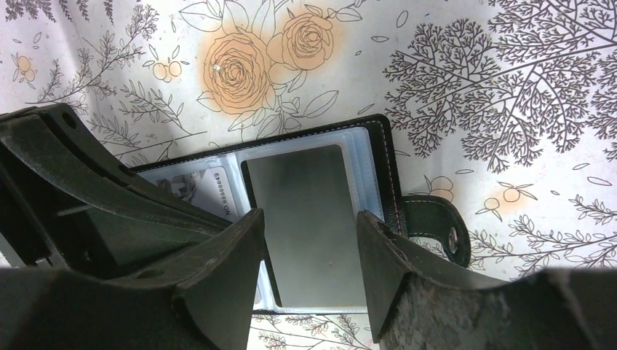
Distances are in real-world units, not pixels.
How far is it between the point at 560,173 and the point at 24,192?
21.8cm

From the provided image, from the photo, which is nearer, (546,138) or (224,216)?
(546,138)

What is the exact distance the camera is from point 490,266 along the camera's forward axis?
0.497 ft

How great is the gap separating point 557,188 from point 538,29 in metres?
0.068

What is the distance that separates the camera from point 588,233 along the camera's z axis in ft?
0.450

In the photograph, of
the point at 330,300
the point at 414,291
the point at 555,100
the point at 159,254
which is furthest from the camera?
the point at 330,300

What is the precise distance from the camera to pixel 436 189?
0.151 m

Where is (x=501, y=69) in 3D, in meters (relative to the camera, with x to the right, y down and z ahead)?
(0.081, -0.046, 0.132)

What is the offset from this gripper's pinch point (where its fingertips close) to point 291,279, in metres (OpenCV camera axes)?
(-0.011, 0.039, 0.029)

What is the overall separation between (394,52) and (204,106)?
0.339ft

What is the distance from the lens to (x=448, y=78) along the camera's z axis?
0.455 feet

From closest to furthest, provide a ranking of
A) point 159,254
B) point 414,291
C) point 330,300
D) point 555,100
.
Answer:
1. point 414,291
2. point 555,100
3. point 159,254
4. point 330,300

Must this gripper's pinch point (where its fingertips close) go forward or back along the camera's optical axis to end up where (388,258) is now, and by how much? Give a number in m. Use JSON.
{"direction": "back", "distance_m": 0.060}

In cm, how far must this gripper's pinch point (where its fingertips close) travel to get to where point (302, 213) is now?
1.8

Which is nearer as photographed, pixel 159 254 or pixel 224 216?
pixel 159 254

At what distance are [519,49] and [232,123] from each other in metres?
0.138

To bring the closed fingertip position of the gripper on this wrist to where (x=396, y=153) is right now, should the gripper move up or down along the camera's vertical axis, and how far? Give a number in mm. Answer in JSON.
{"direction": "up", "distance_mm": 30}

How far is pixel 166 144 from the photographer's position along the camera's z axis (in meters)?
0.186

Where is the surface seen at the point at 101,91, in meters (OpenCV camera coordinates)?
(-0.129, -0.053, 0.191)

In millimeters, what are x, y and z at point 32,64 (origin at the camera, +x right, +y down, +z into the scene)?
(-180, -73, 201)

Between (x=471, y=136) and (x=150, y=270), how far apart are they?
13.6 centimetres

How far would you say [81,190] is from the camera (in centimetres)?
12.5

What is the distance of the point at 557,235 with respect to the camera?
0.141 metres

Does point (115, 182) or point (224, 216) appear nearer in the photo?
point (115, 182)

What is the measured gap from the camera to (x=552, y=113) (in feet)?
0.430

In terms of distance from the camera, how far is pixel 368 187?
156 mm
